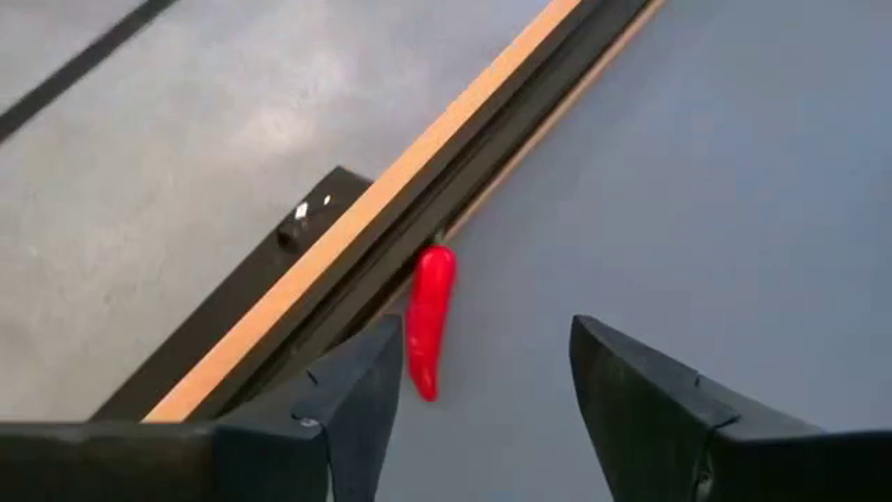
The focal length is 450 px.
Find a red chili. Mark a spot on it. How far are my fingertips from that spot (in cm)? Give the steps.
Where the fingertips would meet: at (492, 334), depth ≈ 11.0 cm
Red chili: at (435, 267), depth ≈ 16.3 cm
Forward = object depth - fingertip depth = 16.3 - 11.0 = 5.3 cm
Right of the fingertips ≈ -1.5 cm
Down from the fingertips ≈ -1.5 cm
Straight-line distance = √(forward² + right² + down²) = √(5.3² + (-1.5)² + (-1.5)²) = 5.7 cm
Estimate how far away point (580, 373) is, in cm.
9.8
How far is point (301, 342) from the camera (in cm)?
15.5
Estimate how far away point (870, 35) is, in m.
0.21
